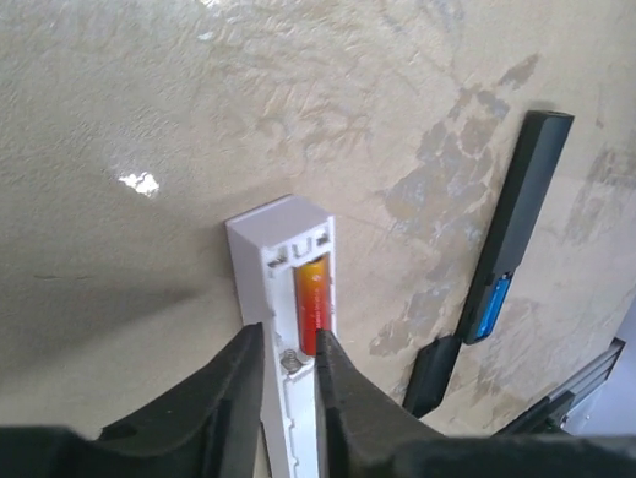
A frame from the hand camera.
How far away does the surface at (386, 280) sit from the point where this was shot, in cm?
Roughly 23.2 cm from the viewpoint.
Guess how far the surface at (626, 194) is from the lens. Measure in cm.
The camera is 44.3 cm from the surface at (626, 194).
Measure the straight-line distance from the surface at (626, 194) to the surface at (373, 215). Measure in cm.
Just about 35.7 cm.
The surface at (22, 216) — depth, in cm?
Around 11.5 cm.
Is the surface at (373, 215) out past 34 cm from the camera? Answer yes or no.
no
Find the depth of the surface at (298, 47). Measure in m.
Maybe 0.148 m.
